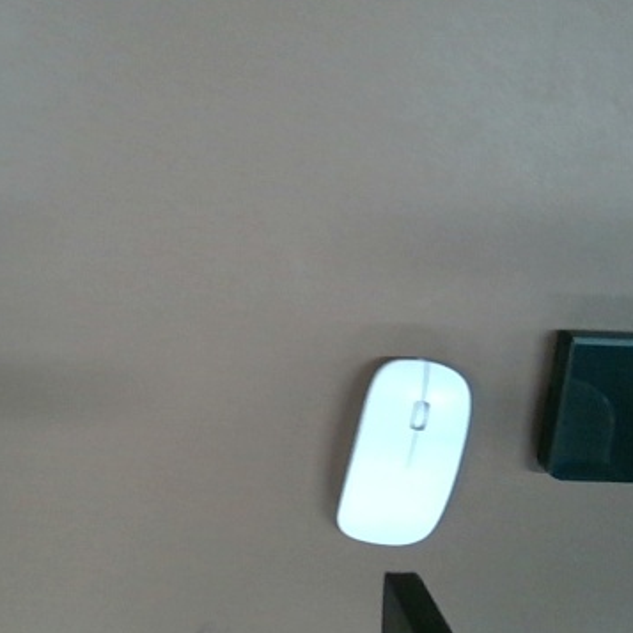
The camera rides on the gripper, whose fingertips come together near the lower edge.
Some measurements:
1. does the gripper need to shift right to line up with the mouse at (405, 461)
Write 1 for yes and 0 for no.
1
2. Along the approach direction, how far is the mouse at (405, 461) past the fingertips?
The mouse at (405, 461) is 20.0 centimeters ahead.
